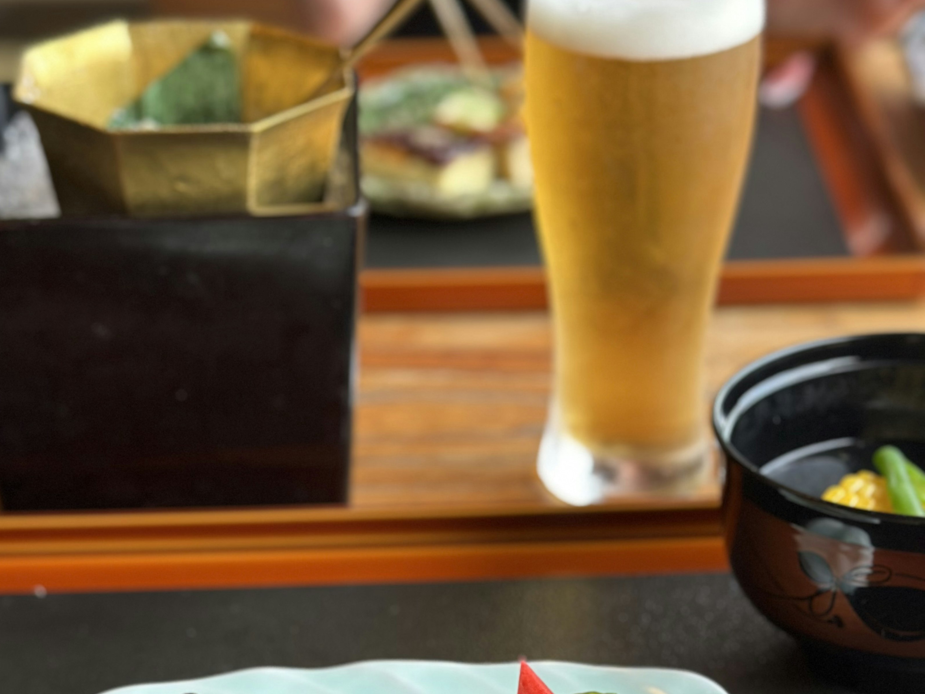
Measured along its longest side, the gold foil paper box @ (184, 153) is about 9.9cm.
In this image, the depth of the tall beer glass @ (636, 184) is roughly 68.3cm.
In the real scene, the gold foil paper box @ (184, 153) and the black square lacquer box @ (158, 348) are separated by 6.2cm, point to point.
